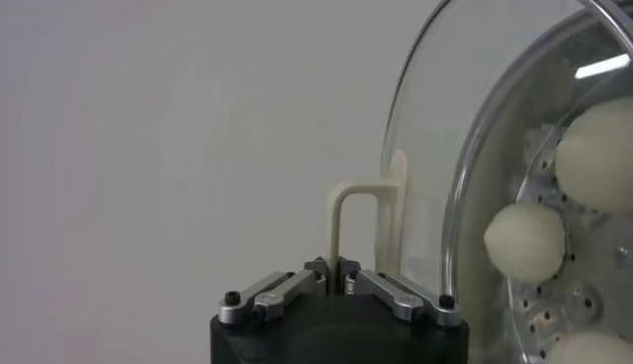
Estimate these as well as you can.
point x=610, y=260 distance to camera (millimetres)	229
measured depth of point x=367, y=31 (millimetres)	539
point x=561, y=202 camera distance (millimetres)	278
